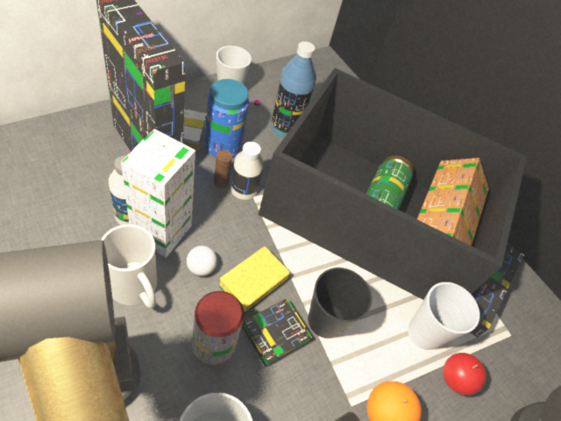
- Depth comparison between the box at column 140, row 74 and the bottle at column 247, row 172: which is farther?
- The bottle
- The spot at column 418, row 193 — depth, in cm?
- 99.9 cm
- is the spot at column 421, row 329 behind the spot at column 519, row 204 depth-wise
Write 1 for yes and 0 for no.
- 0
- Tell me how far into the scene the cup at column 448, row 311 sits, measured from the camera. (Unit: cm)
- 79.9 cm
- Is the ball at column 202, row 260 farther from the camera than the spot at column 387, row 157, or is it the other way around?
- The spot at column 387, row 157
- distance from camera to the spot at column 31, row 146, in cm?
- 90.2 cm
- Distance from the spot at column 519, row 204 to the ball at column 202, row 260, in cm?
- 81.0 cm
